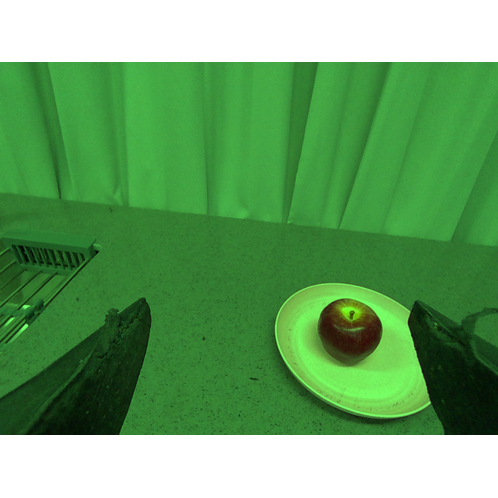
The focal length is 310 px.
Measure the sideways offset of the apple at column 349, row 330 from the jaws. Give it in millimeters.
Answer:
right by 116 millimetres
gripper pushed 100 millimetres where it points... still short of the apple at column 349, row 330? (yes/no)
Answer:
yes
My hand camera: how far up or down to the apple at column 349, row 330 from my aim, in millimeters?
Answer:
down by 209 millimetres
